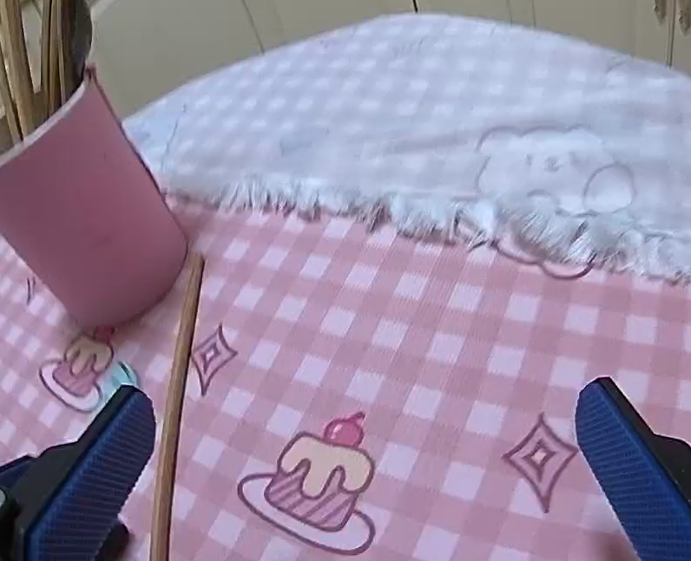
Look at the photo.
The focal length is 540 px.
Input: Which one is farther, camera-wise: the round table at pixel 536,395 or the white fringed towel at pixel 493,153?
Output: white fringed towel
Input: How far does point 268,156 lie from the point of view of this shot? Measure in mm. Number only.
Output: 306
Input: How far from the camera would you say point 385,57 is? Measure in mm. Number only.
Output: 348
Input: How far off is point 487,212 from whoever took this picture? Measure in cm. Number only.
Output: 22.9
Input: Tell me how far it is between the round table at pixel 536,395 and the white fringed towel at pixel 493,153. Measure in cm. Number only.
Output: 12.9
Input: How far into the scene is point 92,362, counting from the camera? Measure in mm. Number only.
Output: 250
